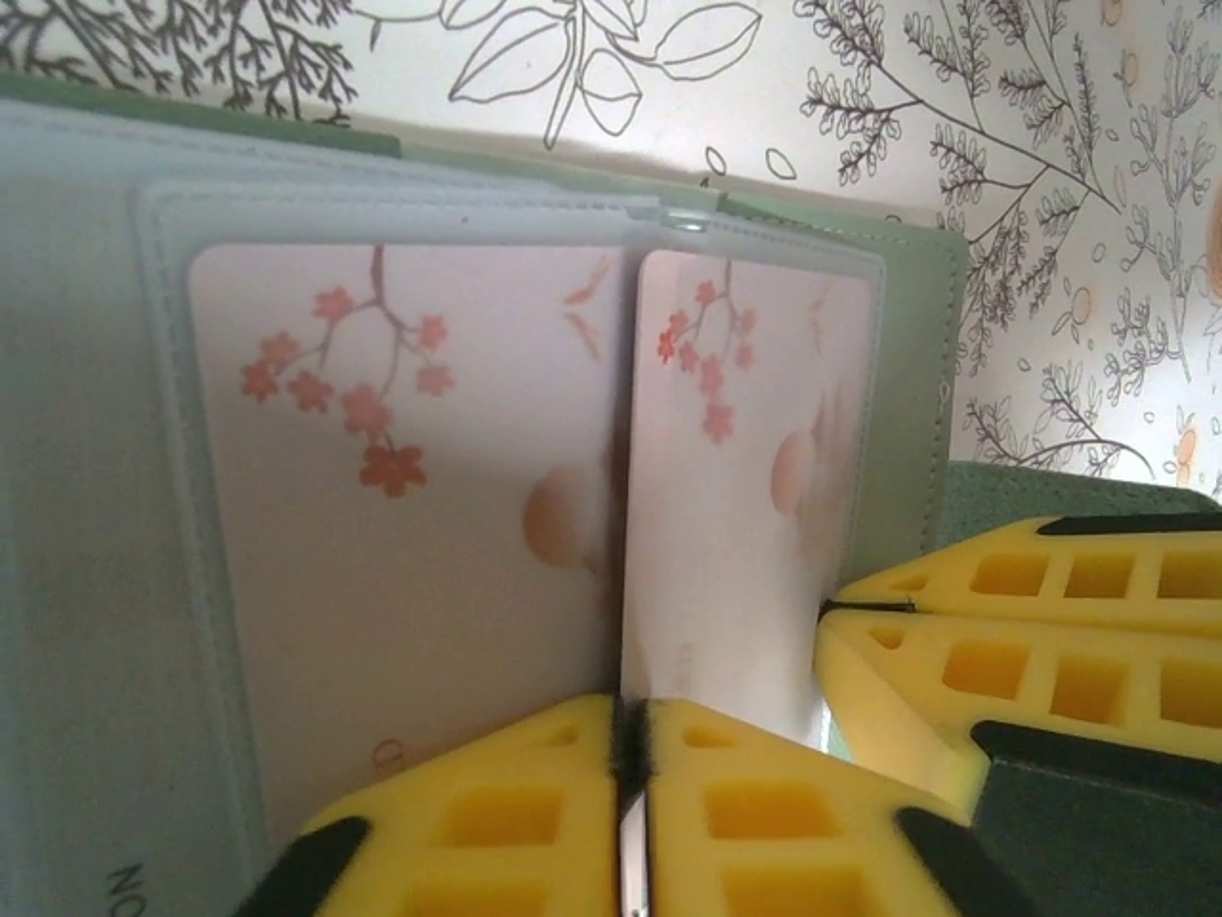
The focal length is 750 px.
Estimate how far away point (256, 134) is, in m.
0.070
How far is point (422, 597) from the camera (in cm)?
8.1
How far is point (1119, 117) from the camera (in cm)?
17.2
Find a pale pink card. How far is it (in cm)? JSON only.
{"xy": [413, 402], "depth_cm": 7.7}
